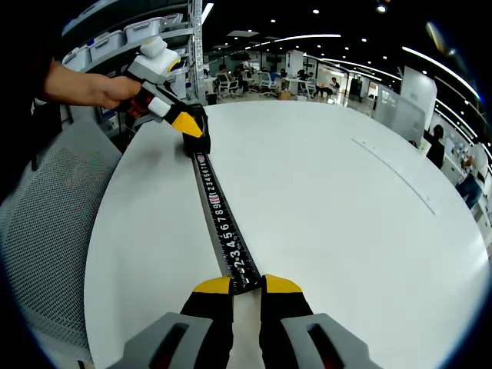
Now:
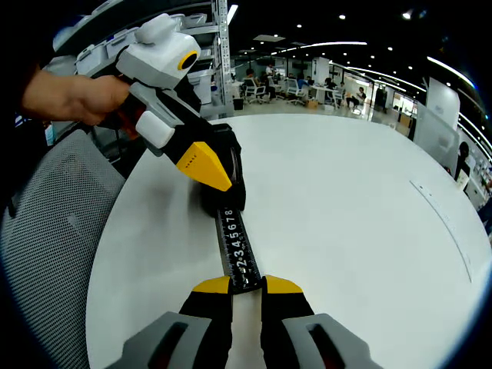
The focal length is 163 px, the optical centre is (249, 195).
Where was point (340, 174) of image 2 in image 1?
[283, 134]
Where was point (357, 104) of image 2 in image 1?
[330, 94]
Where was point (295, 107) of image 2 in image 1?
[268, 99]
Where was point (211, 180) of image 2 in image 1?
[189, 131]
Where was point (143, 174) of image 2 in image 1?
[137, 148]
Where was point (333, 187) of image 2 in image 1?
[275, 140]
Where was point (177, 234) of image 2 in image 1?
[166, 170]
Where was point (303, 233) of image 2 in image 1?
[248, 161]
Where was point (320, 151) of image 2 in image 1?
[271, 122]
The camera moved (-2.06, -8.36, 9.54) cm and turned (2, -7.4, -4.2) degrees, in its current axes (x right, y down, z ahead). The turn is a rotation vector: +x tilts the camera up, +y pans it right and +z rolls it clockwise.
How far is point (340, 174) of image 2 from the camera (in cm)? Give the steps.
In image 1: (283, 134)
Lens distortion: too large to triangulate
Estimated depth ~ 23.6 cm
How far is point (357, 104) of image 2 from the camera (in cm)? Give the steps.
In image 1: (330, 94)
Lens distortion: too large to triangulate
Estimated depth ~ 375.8 cm
